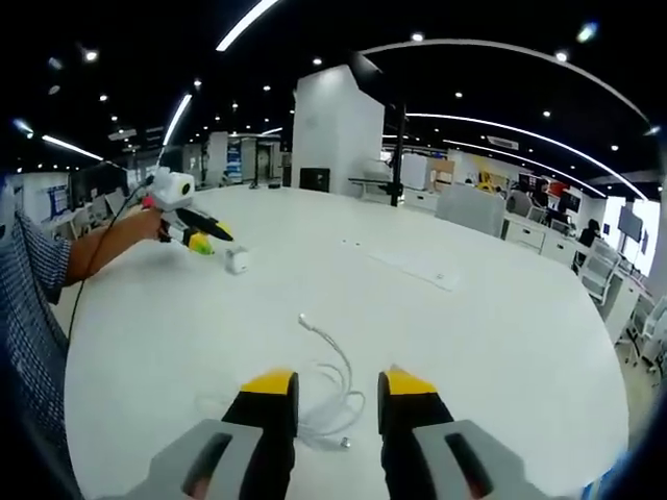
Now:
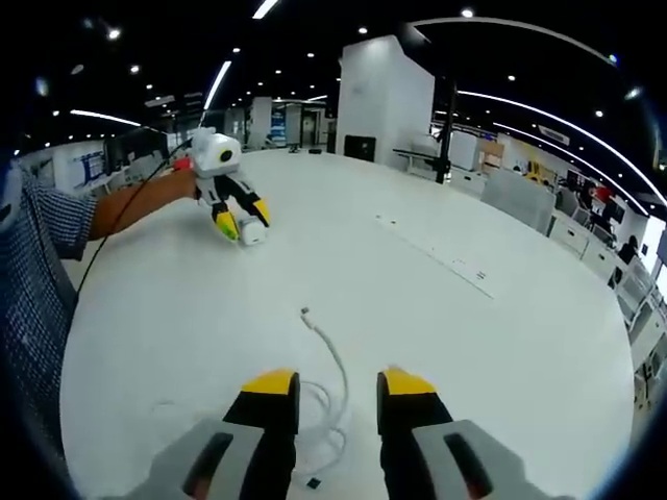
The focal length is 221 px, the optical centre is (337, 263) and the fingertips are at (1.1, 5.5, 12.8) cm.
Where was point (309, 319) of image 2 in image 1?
[306, 322]
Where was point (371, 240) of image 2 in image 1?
[339, 260]
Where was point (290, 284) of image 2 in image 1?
[275, 301]
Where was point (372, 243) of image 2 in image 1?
[341, 262]
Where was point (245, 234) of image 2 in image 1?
[234, 263]
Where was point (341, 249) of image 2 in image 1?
[314, 270]
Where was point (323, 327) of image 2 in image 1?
[321, 328]
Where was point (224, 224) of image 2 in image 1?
[197, 243]
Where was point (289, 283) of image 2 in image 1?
[274, 301]
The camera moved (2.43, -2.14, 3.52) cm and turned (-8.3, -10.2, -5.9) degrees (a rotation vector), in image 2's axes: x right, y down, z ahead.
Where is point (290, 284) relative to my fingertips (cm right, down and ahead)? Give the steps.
In image 1: (275, 301)
Lens distortion: small
Corrected for the turn = (275, 301) rotated by (8.3, 10.2, 5.9) degrees = (315, 264)
Shift in x = 315 - 290 = 25 px
Pixels from centre = 315 - 337 = -22 px
Depth = (focal length · move right - pixels from centre · move ahead) / shift = (221 · 2.43 - (-22) · 3.52) / 25 = (537.03 - (-77.44)) / 25 = 614.47 / 25 = 24.6 cm
Right of the camera ≈ -5.4 cm
Down from the camera ≈ 2.4 cm
Offset = (right, down, depth) - fingertips = (-5.4, 2.4, 24.6) - (1.1, 5.5, 12.8) = (-6.5, -3.1, 11.8) cm
If I closed now, would that point be between the fingertips? no
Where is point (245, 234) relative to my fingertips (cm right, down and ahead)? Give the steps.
In image 1: (234, 263)
Lens distortion: too large to triangulate
Estimated depth ≈ 30.8 cm
Right of the camera ≈ -13.8 cm
Down from the camera ≈ -4.4 cm
Offset = (right, down, depth) - fingertips = (-13.8, -4.4, 30.8) - (1.1, 5.5, 12.8) = (-14.9, -9.9, 18.0) cm
If I closed now, would that point be between the fingertips? no
